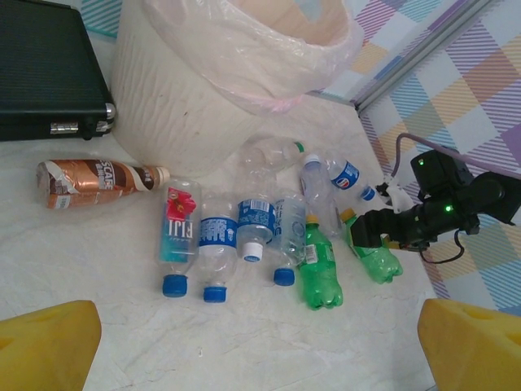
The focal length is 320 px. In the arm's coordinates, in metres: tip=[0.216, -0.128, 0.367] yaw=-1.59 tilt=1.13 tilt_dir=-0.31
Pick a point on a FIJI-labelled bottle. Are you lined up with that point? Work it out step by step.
FIJI-labelled bottle: pixel (177, 232)
Going straight down, the gripper lands at: (87, 386)
Error right in the image ≈ 0.056 m
Error up in the image ≈ 0.173 m
Image right, in the arm's axes = (cos(yaw), sin(yaw)) = (cos(-1.59), sin(-1.59)) = (-0.019, -1.000)
Image up, in the arm's axes = (-sin(yaw), cos(yaw)) = (1.000, -0.019)
Move = error right · image right + error up · image up = 0.056 · (-0.019, -1.000) + 0.173 · (1.000, -0.019) = (0.172, -0.059) m
New position = tip + move = (0.216, -0.128) + (0.172, -0.059) = (0.388, -0.187) m
Distance to move = √(0.172² + (-0.059)²) = 0.182 m
Lined up (within 0.02 m)? 0.182 ≥ 0.02, so no
